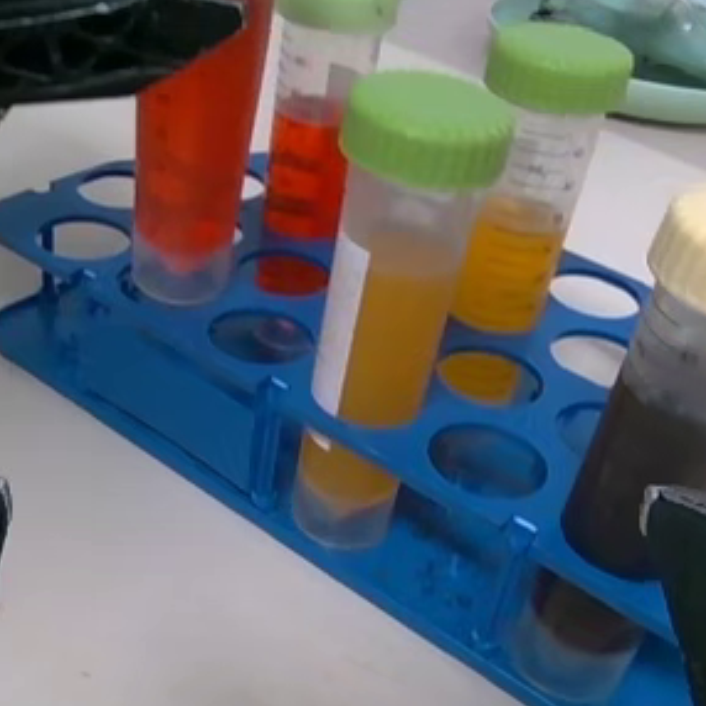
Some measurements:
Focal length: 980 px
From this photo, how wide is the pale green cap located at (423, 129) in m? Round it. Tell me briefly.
About 0.03 m, judging by the image.

